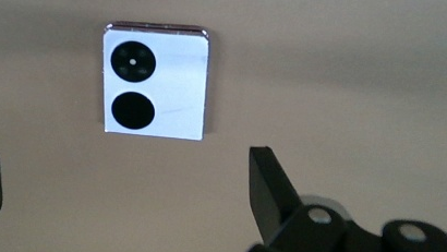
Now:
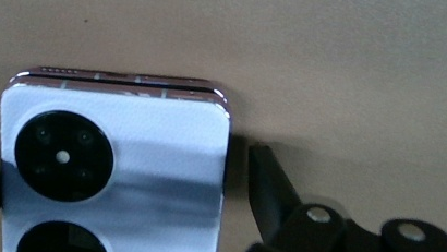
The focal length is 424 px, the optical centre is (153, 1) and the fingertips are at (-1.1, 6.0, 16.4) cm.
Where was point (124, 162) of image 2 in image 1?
[161, 63]
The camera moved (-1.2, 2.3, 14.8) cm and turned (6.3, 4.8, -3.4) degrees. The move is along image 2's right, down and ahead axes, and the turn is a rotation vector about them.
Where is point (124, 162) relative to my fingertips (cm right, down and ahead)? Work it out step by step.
Match in image 1: (161, 63)
Lens distortion: small
Without the rotation = (161, 63) rotated by (-6.3, -4.8, 3.4) degrees = (120, 111)
Disparity in y = 111 - 162 = -51 px
Pixels from centre = 111 - 1 = 110 px
Depth = (focal length * move down - pixels from centre * move ahead) / disparity = (424 * 2.3 - 110 * 14.8) / (-51) = (975.2 - 1628) / (-51) = -652.8 / (-51) = 12.8 cm
Right of the camera = (x - centre x) * depth / focal length = (124 - 153) * 12.8 / 424 = -0.9 cm
Down from the camera = (y - centre y) * depth / focal length = (162 - 1) * 12.8 / 424 = 4.9 cm
From the fingertips = (right, down, depth) - fingertips = (-0.9, 4.9, 12.8) - (-1.1, 6.0, 16.4) = (0.2, -1.1, -3.6) cm
Between the fingers? maybe
